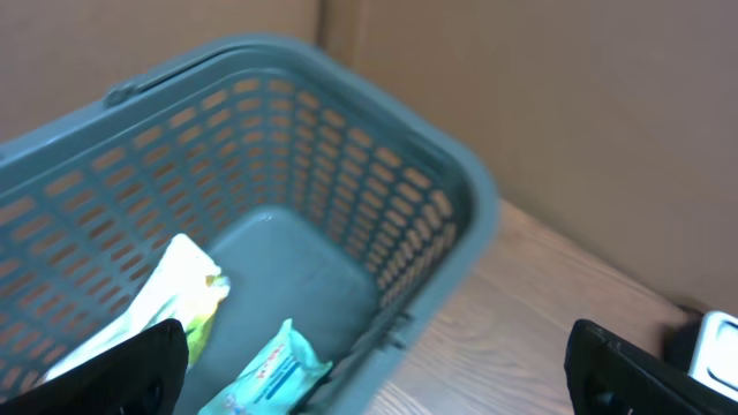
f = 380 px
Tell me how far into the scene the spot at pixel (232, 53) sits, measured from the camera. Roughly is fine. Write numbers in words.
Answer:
Thirty-four centimetres
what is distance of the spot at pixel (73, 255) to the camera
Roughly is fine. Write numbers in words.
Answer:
Thirty-four centimetres
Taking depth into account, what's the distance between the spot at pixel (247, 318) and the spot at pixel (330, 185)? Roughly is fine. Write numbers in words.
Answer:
Nineteen centimetres
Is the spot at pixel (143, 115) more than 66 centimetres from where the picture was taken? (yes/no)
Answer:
No
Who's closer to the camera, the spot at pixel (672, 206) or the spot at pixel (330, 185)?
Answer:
The spot at pixel (330, 185)
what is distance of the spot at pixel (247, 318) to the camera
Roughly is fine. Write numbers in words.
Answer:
Forty-six centimetres
